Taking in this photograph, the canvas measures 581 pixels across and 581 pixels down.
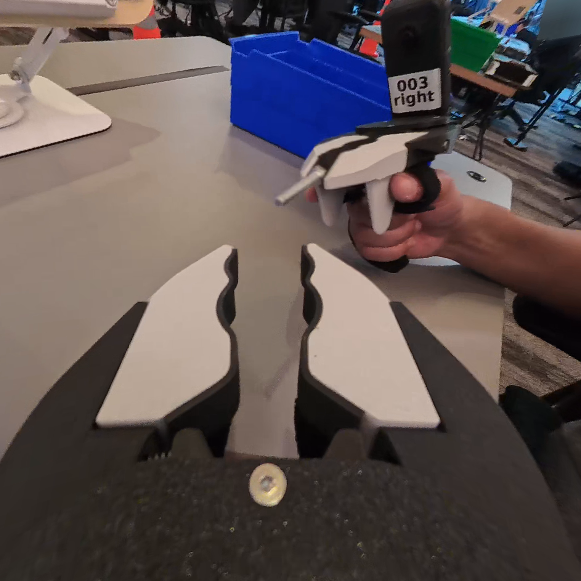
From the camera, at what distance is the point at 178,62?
1.776ft

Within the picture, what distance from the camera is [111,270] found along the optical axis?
0.764 feet

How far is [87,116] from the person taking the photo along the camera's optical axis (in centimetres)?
34.6

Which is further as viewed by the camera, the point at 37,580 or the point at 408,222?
the point at 408,222

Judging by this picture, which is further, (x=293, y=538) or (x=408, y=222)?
(x=408, y=222)

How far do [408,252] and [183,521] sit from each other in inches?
11.37

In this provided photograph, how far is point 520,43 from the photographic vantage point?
2658 mm

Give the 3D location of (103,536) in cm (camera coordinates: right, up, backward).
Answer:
(-2.7, -3.4, -4.4)

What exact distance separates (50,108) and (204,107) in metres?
0.205

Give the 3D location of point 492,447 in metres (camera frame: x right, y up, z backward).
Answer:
(0.037, -0.029, -0.062)

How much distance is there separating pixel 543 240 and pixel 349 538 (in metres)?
0.383

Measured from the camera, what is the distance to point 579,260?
1.087ft

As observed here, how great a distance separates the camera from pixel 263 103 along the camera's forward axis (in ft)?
1.293

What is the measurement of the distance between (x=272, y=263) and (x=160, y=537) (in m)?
0.249

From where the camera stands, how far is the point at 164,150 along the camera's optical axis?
0.353 m

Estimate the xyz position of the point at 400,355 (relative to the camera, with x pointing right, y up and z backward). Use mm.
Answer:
(27, -15, -79)

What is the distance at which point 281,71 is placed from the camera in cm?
35.5

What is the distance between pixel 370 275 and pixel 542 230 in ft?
0.590

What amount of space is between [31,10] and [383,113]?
33.5 centimetres

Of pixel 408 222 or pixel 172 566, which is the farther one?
pixel 408 222

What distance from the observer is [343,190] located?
0.767 feet
